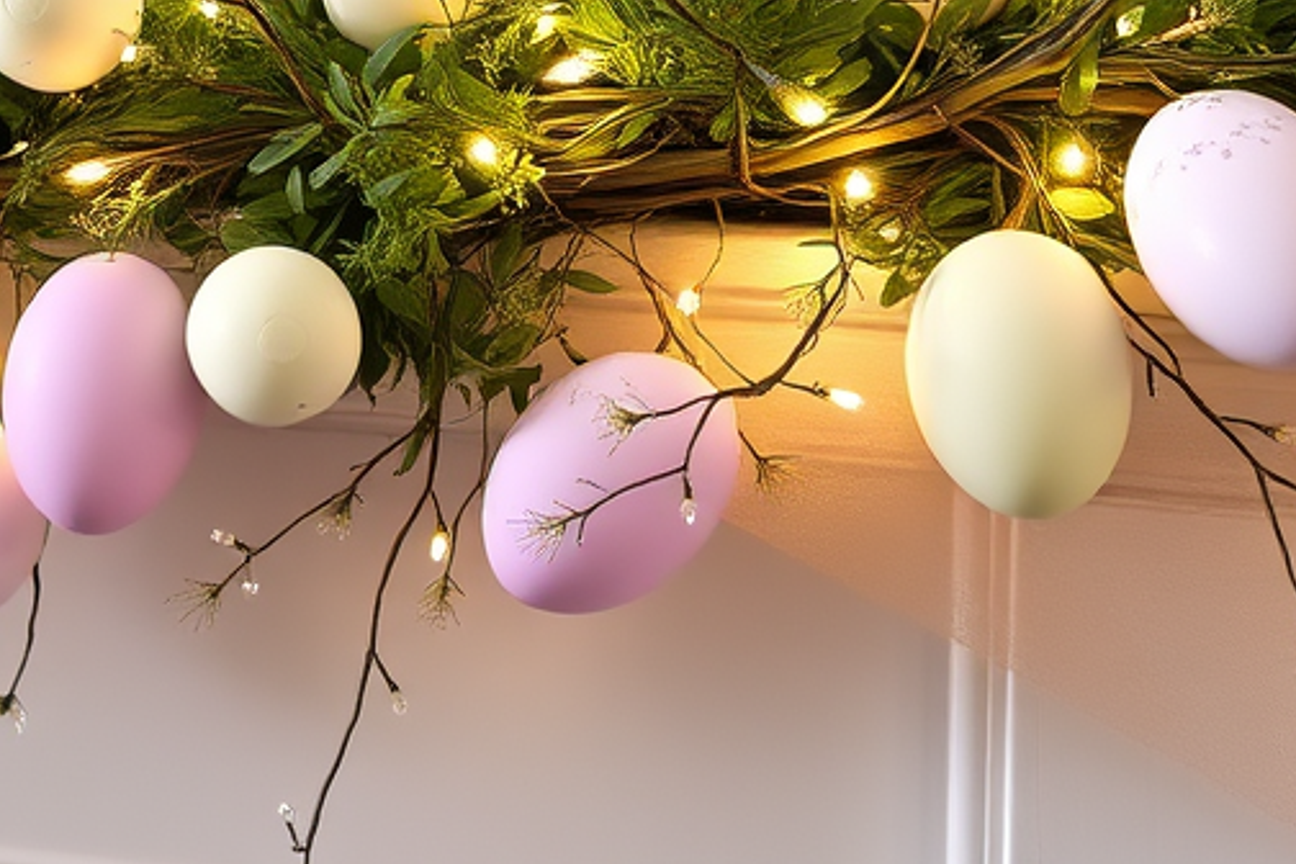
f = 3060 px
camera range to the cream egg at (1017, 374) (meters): 0.74
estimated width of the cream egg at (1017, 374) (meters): 0.06
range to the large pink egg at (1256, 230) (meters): 0.71
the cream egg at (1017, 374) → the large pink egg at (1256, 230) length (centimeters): 7
